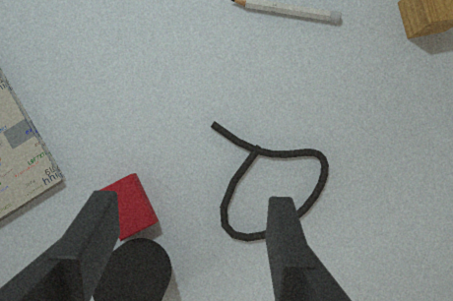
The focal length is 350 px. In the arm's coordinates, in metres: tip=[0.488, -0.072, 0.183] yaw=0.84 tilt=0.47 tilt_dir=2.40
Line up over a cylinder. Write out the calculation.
Cylinder: pixel (133, 281)
Going straight down, the gripper lands at: (207, 190)
Gap right in the picture ≈ -0.049 m
Gap up in the picture ≈ -0.064 m
Picture right, in the arm's axes = (cos(yaw), sin(yaw)) = (cos(0.84), sin(0.84)) = (0.667, 0.745)
Picture up, in the arm's axes = (-sin(yaw), cos(yaw)) = (-0.745, 0.667)
Move = gap right · picture right + gap up · picture up = -0.049 · (0.667, 0.745) + (-0.064) · (-0.745, 0.667) = (0.015, -0.079) m
New position = tip + move = (0.488, -0.072) + (0.015, -0.079) = (0.503, -0.151) m
Length of the move = √(0.015² + (-0.079)²) = 0.080 m
Lined up before moving (within 0.02 m)? 0.080 ≥ 0.02, so no
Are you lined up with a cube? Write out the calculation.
Cube: pixel (433, 7)
Going straight down, the gripper lands at: (207, 190)
Gap right in the picture ≈ 0.176 m
Gap up in the picture ≈ 0.154 m
Picture right, in the arm's axes = (cos(yaw), sin(yaw)) = (cos(0.84), sin(0.84)) = (0.667, 0.745)
Picture up, in the arm's axes = (-sin(yaw), cos(yaw)) = (-0.745, 0.667)
Move = gap right · picture right + gap up · picture up = 0.176 · (0.667, 0.745) + 0.154 · (-0.745, 0.667) = (0.003, 0.234) m
New position = tip + move = (0.488, -0.072) + (0.003, 0.234) = (0.491, 0.162) m
Length of the move = √(0.003² + 0.234²) = 0.234 m
Lined up (within 0.02 m)? 0.234 ≥ 0.02, so no
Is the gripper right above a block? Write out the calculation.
Block: pixel (132, 206)
Going straight down, the gripper lands at: (207, 190)
Gap right in the picture ≈ -0.058 m
Gap up in the picture ≈ -0.013 m
Picture right, in the arm's axes = (cos(yaw), sin(yaw)) = (cos(0.84), sin(0.84)) = (0.667, 0.745)
Picture up, in the arm's axes = (-sin(yaw), cos(yaw)) = (-0.745, 0.667)
Move = gap right · picture right + gap up · picture up = -0.058 · (0.667, 0.745) + (-0.013) · (-0.745, 0.667) = (-0.029, -0.052) m
New position = tip + move = (0.488, -0.072) + (-0.029, -0.052) = (0.459, -0.124) m
Length of the move = √((-0.029)² + (-0.052)²) = 0.060 m
Lined up (within 0.02 m)? 0.060 ≥ 0.02, so no
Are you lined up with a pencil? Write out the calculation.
Pencil: pixel (290, 9)
Going straight down, the gripper lands at: (207, 190)
Gap right in the picture ≈ 0.066 m
Gap up in the picture ≈ 0.160 m
Picture right, in the arm's axes = (cos(yaw), sin(yaw)) = (cos(0.84), sin(0.84)) = (0.667, 0.745)
Picture up, in the arm's axes = (-sin(yaw), cos(yaw)) = (-0.745, 0.667)
Move = gap right · picture right + gap up · picture up = 0.066 · (0.667, 0.745) + 0.160 · (-0.745, 0.667) = (-0.075, 0.156) m
New position = tip + move = (0.488, -0.072) + (-0.075, 0.156) = (0.413, 0.084) m
Length of the move = √((-0.075)² + 0.156²) = 0.173 m
Lined up (within 0.02 m)? 0.173 ≥ 0.02, so no
